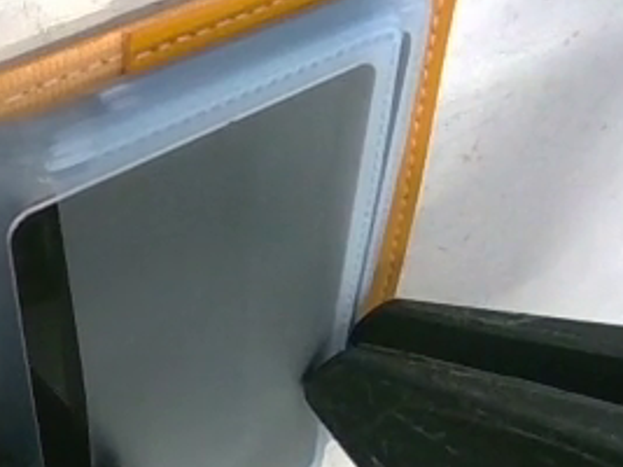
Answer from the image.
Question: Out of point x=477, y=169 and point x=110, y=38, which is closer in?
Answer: point x=110, y=38

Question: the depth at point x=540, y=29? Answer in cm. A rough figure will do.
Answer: roughly 20 centimeters

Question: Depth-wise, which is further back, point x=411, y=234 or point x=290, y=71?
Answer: point x=411, y=234

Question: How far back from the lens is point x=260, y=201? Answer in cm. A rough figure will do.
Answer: roughly 14 centimeters

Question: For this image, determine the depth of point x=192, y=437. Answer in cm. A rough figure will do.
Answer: roughly 16 centimeters

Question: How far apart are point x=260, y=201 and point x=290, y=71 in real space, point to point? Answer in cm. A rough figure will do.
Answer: roughly 2 centimeters

